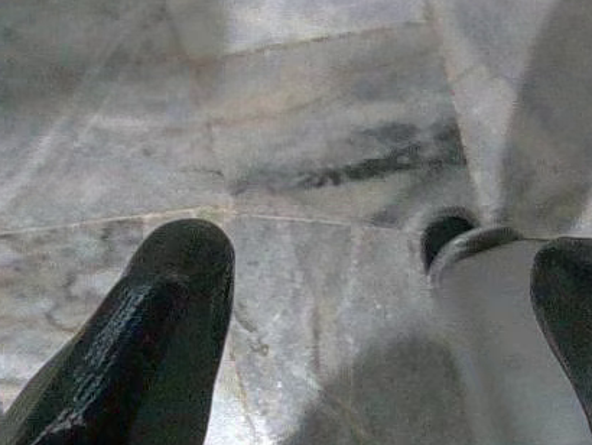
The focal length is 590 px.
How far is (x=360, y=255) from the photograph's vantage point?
64.1 centimetres

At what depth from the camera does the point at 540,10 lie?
59.7 centimetres

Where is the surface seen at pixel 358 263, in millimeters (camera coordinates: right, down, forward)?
(70, 45, 641)

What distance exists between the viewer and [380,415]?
2.112 ft

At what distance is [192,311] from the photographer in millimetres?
77

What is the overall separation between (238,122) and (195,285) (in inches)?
23.34

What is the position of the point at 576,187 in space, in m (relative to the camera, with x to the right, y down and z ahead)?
(0.300, -0.038, 0.599)

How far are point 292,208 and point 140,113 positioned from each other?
0.663 feet

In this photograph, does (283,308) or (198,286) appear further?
(283,308)

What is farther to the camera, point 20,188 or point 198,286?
point 20,188

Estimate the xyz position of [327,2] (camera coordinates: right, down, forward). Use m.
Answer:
(0.034, -0.238, 0.634)

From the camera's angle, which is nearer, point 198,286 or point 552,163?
point 198,286

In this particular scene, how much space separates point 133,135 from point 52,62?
0.126 m

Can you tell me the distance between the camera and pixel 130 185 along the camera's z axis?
0.683 meters

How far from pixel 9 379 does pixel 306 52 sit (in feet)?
1.664

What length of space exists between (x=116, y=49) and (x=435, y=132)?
1.208 ft

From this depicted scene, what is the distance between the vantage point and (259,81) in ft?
2.138

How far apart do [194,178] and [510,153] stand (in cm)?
34.8

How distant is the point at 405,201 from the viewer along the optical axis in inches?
24.82

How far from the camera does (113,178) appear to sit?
687 mm

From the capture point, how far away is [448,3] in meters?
0.612
